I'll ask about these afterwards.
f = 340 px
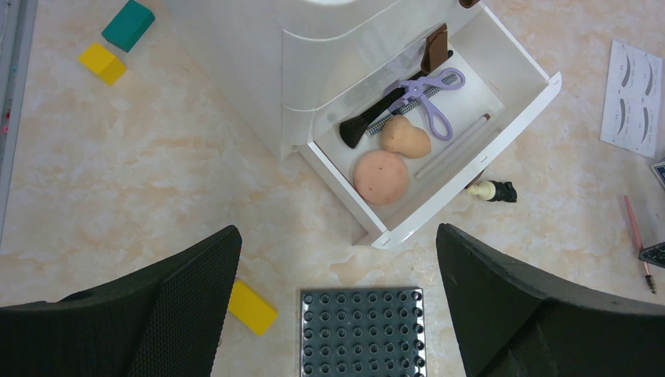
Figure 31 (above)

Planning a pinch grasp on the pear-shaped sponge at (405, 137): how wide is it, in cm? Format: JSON {"result_cm": 3.3}
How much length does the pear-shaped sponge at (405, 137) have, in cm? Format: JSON {"result_cm": 5.4}
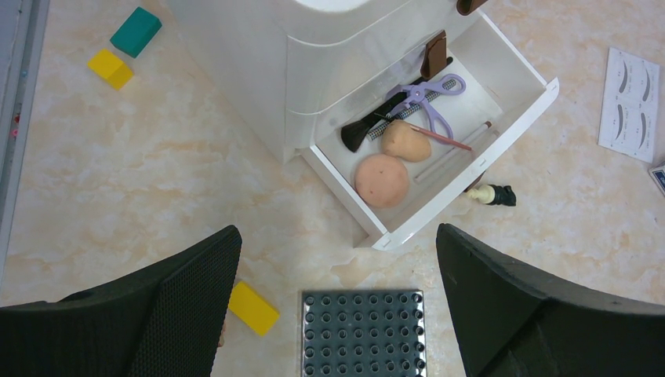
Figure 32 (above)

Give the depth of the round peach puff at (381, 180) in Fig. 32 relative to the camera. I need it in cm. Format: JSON {"result_cm": 35.5}
